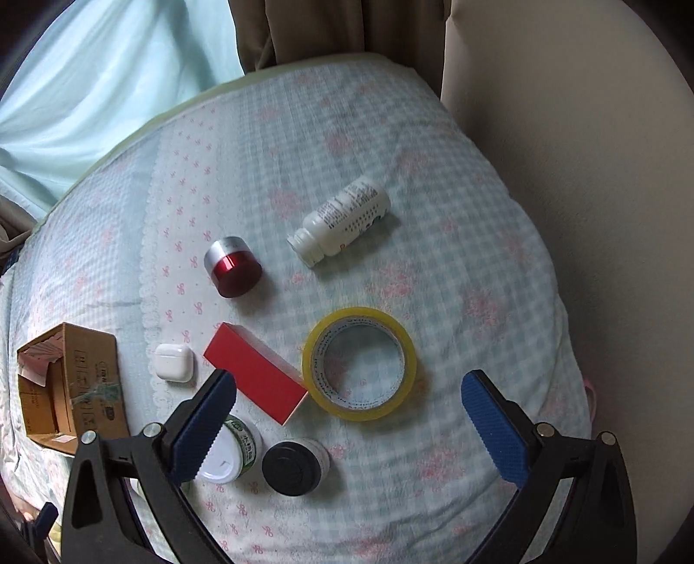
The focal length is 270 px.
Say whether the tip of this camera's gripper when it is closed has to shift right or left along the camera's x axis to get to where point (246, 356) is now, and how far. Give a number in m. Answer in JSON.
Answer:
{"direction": "left", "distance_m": 0.096}

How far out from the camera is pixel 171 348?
266mm

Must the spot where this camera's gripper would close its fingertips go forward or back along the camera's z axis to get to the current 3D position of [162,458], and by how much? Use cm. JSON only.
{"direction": "back", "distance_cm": 7.3}

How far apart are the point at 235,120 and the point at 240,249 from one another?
0.299 m

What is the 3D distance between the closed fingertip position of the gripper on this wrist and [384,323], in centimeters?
10.6

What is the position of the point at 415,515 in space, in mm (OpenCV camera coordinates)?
(73, 230, 203)

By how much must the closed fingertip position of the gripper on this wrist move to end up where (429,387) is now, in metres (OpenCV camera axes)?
(0.081, 0.053, 0.117)

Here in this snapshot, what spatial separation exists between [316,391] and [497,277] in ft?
0.743

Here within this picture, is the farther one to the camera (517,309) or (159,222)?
(159,222)

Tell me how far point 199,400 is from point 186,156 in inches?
18.03

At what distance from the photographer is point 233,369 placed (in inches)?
9.24

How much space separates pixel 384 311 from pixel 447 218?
0.136 meters

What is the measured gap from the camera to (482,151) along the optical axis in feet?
1.643

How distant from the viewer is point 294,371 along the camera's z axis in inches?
9.90

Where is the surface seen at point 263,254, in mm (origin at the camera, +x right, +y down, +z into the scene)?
(-97, -49, 299)

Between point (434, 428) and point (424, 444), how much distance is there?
1.9 centimetres

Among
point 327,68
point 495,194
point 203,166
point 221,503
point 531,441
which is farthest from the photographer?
point 327,68

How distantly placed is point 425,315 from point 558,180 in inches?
14.22

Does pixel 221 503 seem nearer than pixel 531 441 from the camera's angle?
No

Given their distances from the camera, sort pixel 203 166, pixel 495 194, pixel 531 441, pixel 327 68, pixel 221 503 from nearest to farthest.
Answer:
pixel 531 441 < pixel 221 503 < pixel 495 194 < pixel 203 166 < pixel 327 68

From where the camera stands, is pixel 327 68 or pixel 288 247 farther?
pixel 327 68

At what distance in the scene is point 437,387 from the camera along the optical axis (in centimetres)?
24.5

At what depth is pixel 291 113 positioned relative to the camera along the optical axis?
0.358 metres

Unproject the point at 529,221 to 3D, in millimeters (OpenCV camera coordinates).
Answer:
(251, -104, 292)

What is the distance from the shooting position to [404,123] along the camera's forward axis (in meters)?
0.338

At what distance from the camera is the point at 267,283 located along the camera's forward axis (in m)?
0.290

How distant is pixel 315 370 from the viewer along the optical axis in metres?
0.232
